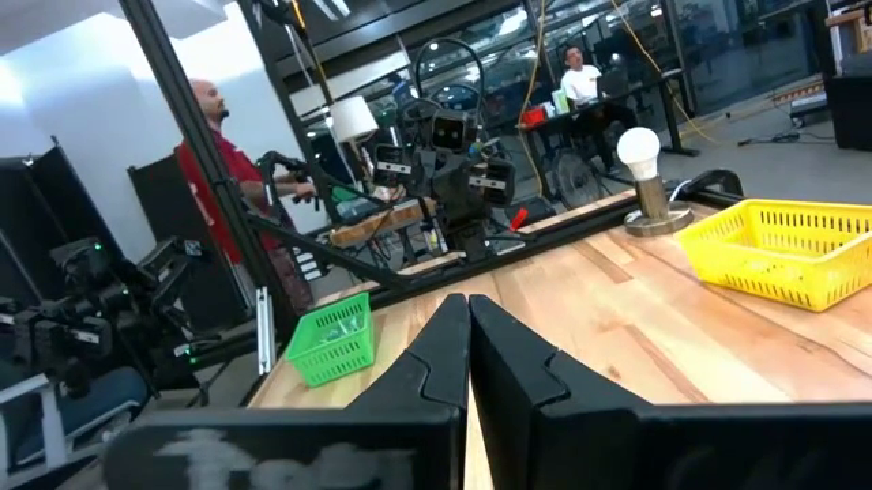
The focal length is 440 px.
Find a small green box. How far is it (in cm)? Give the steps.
Pixel: (331, 349)
Endpoints: (288, 359), (370, 327)
Span in the image = √((370 - 288)² + (359 - 327)²) = 88 px
Real span ≈ 11.1 cm
Depth = focal length × real span / span in the image = 440 × 11.1 / 88 = 55.5 cm
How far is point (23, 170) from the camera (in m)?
2.626
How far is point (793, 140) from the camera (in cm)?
325.6
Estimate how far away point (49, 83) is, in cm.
341.7
